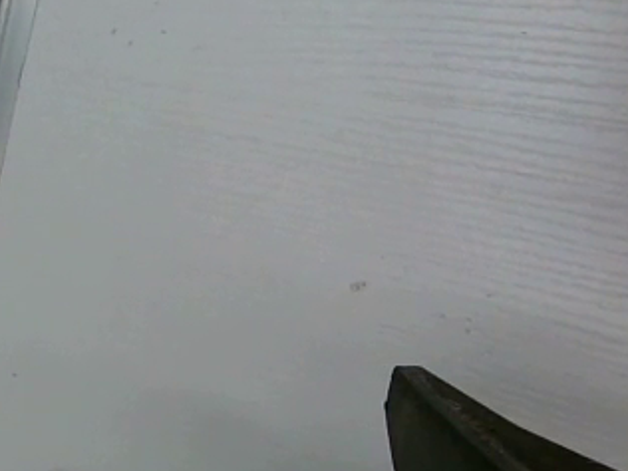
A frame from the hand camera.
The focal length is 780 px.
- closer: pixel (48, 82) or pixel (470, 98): pixel (470, 98)
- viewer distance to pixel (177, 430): 0.282 metres
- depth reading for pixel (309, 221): 0.279 metres
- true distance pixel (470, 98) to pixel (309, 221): 0.067 metres
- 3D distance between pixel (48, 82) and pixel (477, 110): 0.169 metres
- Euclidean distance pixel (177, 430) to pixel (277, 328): 0.054 metres
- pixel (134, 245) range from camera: 0.295 metres
